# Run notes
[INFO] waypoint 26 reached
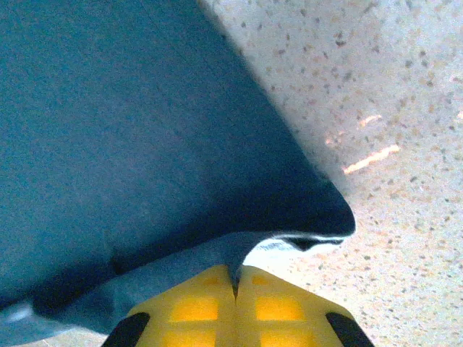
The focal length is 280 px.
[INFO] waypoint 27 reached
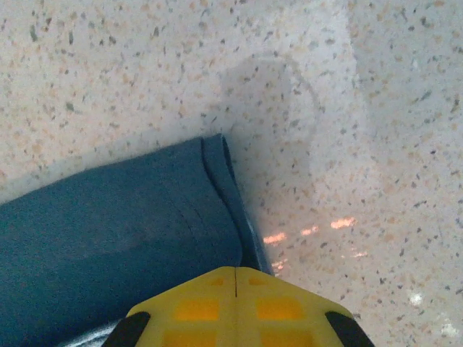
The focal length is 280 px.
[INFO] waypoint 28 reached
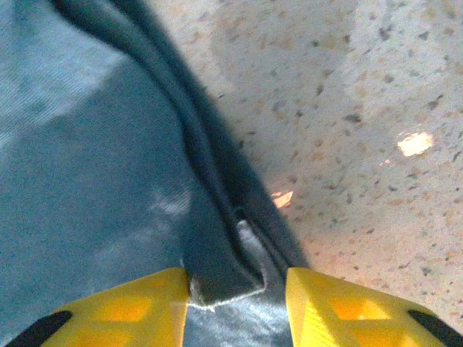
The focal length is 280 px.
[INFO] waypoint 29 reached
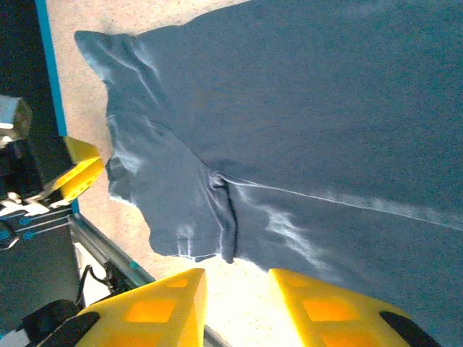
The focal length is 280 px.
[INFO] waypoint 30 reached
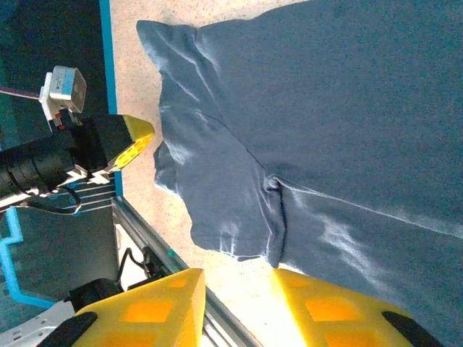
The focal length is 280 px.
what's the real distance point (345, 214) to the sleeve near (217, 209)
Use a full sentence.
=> The distance of point (345, 214) from the sleeve near (217, 209) is about 0.166 m.
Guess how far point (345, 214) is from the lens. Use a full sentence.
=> The depth at point (345, 214) is 0.204 m.
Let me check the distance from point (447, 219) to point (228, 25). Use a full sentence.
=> Measured point to point, point (447, 219) and point (228, 25) are 0.219 m apart.
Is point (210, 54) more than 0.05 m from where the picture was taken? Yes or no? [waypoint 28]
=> Yes.
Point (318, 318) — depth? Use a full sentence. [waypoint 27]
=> The photo places point (318, 318) at a depth of 0.060 m.
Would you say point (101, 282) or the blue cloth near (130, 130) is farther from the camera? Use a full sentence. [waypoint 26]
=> Of point (101, 282) and the blue cloth near (130, 130), the one farther from the camera is point (101, 282).
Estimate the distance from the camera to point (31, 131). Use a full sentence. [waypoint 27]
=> Along the camera's viewing axis, point (31, 131) is 0.129 m out.
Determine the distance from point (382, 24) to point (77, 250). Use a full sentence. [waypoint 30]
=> Point (382, 24) and point (77, 250) are 0.773 m apart.
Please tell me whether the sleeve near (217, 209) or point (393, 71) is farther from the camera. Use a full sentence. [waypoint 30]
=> Of the sleeve near (217, 209) and point (393, 71), the camera is farther from the sleeve near (217, 209).
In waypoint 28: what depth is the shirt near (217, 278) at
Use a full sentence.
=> By my estimate, the shirt near (217, 278) is 0.096 m from the camera.
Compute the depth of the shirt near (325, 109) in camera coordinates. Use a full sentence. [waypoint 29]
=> The camera's distance to the shirt near (325, 109) comes out to 0.180 m.
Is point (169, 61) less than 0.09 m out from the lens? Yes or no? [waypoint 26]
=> No.
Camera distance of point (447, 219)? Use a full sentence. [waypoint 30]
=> Point (447, 219) appears at a camera distance of 0.155 m.
